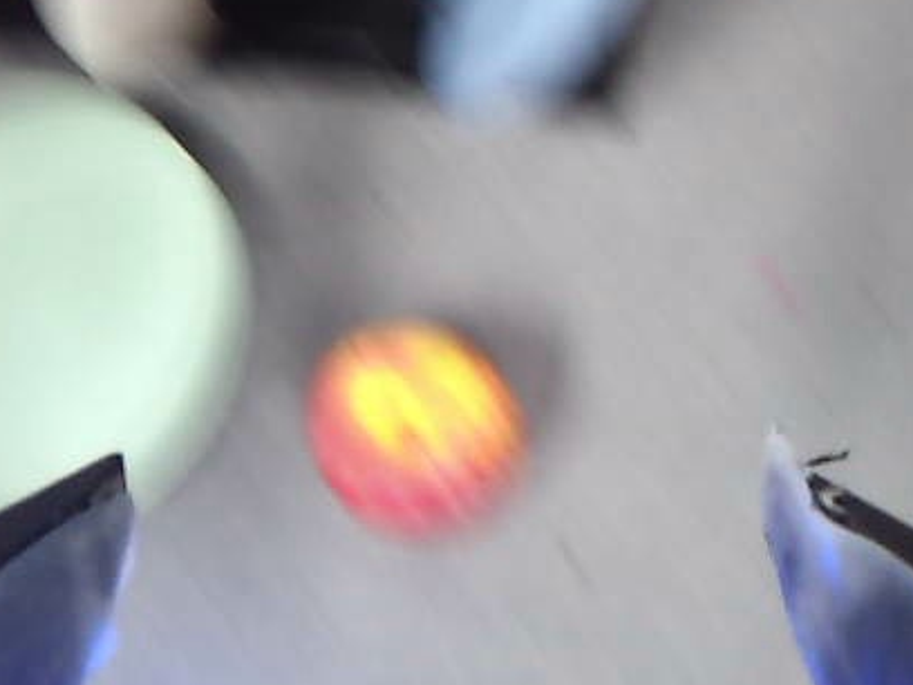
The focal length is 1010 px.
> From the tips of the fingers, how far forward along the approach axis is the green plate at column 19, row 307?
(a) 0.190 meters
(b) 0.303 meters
b
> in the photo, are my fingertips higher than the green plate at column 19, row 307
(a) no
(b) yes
a
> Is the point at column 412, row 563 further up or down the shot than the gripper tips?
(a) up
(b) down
b
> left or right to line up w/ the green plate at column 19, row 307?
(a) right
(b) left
b
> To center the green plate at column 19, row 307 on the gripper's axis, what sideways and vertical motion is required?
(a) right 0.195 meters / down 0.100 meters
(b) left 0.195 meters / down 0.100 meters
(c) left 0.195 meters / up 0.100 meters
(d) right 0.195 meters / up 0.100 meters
b
